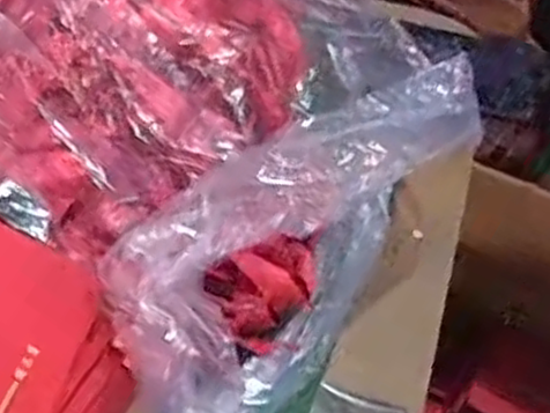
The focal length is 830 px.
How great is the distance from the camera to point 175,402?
450mm

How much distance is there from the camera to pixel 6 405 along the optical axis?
39.5cm

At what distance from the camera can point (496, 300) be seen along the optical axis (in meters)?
0.848

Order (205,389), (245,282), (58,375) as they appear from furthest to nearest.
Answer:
(245,282)
(205,389)
(58,375)

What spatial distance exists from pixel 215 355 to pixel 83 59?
0.190 m

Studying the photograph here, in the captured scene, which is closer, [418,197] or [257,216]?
[257,216]

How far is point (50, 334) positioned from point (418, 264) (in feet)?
0.966

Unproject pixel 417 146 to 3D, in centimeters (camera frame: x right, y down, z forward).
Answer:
(8.1, -3.5, 48.9)

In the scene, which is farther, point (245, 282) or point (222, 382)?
point (245, 282)

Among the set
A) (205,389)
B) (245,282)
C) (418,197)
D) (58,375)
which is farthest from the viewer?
(418,197)

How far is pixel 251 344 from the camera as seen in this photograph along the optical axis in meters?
0.512

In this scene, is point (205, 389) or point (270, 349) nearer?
point (205, 389)

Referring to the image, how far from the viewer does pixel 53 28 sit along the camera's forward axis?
0.474m

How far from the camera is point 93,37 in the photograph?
0.483 metres

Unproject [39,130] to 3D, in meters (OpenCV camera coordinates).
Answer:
(-0.137, -0.044, 0.469)

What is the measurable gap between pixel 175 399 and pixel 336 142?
0.542 ft

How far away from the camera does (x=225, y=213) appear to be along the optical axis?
1.493 feet

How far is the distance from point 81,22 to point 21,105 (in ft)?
0.206

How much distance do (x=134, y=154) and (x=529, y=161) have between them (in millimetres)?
846

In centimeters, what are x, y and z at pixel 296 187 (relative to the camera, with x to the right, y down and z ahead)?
(1.1, -1.0, 44.8)

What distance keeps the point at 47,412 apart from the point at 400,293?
0.990 ft

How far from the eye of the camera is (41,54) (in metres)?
0.471

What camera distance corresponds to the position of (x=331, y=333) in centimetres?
53.2
